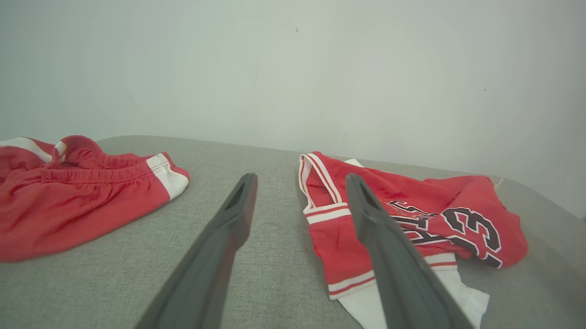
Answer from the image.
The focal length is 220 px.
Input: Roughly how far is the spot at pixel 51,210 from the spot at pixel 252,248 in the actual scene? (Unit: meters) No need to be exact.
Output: ~0.21 meters
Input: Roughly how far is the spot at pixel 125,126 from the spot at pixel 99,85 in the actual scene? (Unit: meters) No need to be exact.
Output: ~0.12 meters
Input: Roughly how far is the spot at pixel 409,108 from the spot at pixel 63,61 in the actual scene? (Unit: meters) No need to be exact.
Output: ~0.93 meters
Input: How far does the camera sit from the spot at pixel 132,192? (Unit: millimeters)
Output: ~267 millimeters
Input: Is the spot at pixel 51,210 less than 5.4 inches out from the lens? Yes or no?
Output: no
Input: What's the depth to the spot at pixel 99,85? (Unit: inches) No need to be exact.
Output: ~22 inches
